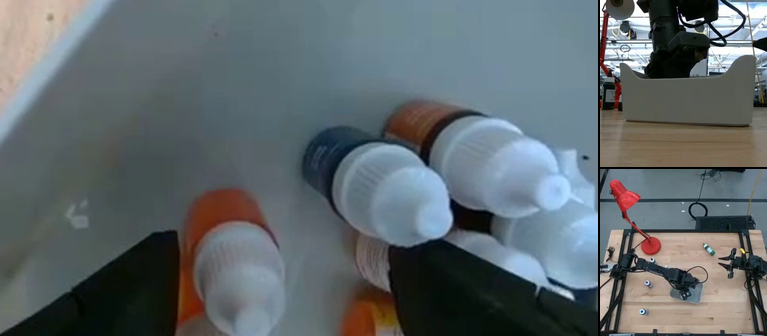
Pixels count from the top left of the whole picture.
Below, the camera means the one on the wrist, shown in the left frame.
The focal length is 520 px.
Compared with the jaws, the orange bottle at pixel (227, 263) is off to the left.
